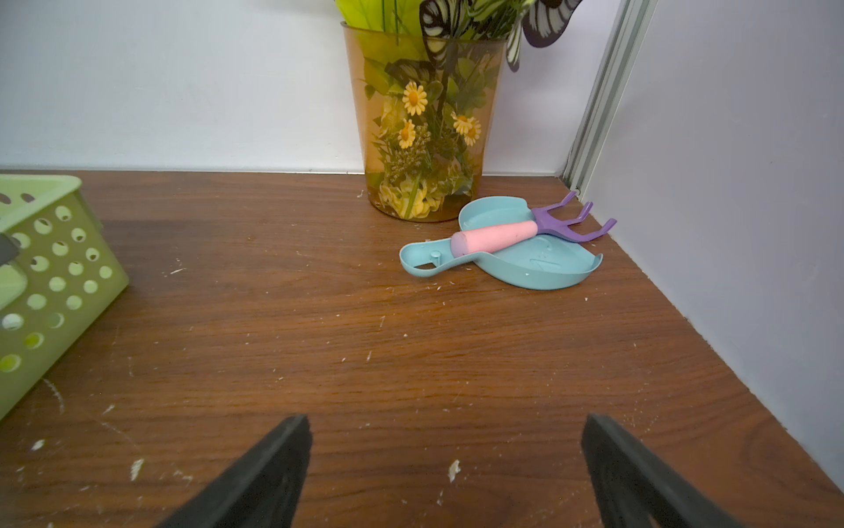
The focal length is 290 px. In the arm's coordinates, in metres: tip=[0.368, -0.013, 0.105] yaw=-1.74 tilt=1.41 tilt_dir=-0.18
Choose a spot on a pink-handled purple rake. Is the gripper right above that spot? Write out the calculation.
Pink-handled purple rake: pixel (502, 235)
Where the gripper would land: below the picture
Gap right in the picture ~ 0.061 m
Gap up in the picture ~ 0.207 m
Picture right, in the arm's axes = (cos(yaw), sin(yaw)) = (cos(-1.74), sin(-1.74)) = (-0.168, -0.986)
Picture up, in the arm's axes = (-sin(yaw), cos(yaw)) = (0.986, -0.168)
Move = gap right * picture right + gap up * picture up = 0.061 * (-0.168, -0.986) + 0.207 * (0.986, -0.168) = (0.194, -0.095) m
New position = tip + move = (0.368, -0.013) + (0.194, -0.095) = (0.562, -0.108) m
Length of the move = sqrt(0.194**2 + (-0.095)**2) = 0.216 m
Lined up (within 0.02 m)? 0.216 >= 0.02, so no
